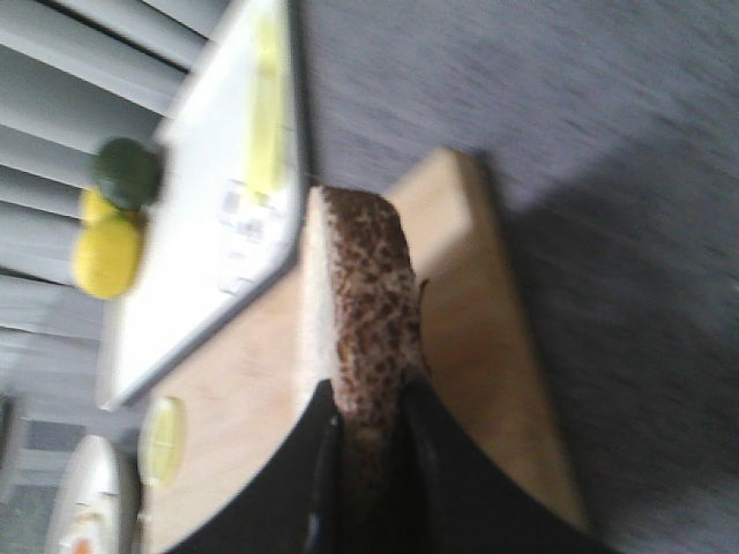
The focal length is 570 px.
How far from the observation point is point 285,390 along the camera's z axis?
11.32 inches

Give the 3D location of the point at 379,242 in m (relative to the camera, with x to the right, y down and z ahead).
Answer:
(0.003, -0.004, 0.115)

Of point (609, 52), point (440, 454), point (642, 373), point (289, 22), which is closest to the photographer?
point (440, 454)

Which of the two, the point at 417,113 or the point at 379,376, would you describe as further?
the point at 417,113

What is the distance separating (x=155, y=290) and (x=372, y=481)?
1.603 feet

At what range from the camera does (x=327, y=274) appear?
11.6cm

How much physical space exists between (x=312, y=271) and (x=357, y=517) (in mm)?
68

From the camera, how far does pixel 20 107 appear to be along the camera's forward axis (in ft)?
2.08

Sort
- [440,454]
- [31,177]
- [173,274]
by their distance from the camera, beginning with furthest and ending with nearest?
[31,177] → [173,274] → [440,454]

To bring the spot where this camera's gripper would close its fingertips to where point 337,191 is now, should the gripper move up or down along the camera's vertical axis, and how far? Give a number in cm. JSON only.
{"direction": "up", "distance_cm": 4.8}

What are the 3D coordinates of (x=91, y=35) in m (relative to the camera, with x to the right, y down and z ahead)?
(-0.273, -0.228, 0.571)

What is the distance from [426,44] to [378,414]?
243 millimetres

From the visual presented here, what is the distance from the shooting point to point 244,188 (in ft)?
1.43

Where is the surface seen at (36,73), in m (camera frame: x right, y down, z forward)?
(-0.365, -0.211, 0.635)

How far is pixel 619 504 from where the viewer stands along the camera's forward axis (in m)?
0.16

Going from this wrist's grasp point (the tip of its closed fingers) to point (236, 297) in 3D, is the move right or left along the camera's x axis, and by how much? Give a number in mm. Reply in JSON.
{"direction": "left", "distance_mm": 92}

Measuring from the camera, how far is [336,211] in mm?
119

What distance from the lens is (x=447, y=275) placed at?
21.6 centimetres

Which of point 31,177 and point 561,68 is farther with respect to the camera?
point 31,177

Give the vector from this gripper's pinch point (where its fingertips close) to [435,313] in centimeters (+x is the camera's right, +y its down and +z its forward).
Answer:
(2.4, -1.3, 10.0)

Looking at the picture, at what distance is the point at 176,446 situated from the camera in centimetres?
37.0

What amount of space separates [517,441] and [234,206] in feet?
1.05

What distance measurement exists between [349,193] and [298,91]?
0.927ft

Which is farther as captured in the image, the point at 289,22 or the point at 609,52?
the point at 289,22

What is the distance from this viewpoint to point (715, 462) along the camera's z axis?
0.15 m

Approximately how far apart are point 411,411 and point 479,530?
0.110 feet

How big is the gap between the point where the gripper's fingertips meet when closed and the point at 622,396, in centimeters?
8.9
